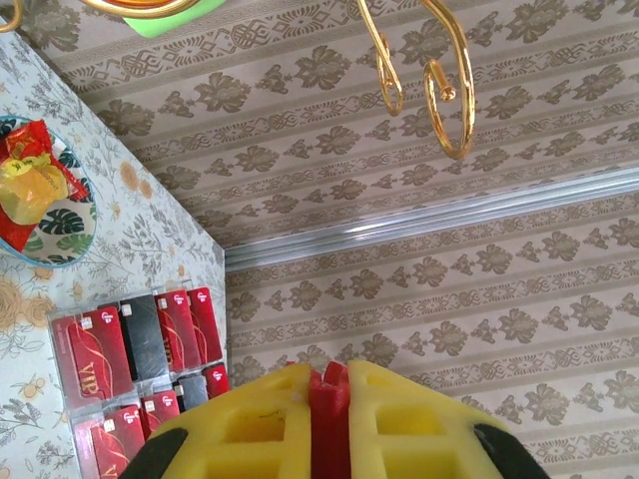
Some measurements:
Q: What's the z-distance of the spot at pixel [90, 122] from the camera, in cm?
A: 47.6
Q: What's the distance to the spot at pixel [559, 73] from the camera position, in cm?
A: 56.1
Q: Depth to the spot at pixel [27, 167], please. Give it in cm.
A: 29.9
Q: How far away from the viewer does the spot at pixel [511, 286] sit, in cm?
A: 76.8
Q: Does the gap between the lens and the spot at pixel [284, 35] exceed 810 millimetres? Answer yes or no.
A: No
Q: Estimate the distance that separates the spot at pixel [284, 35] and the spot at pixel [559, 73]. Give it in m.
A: 0.406
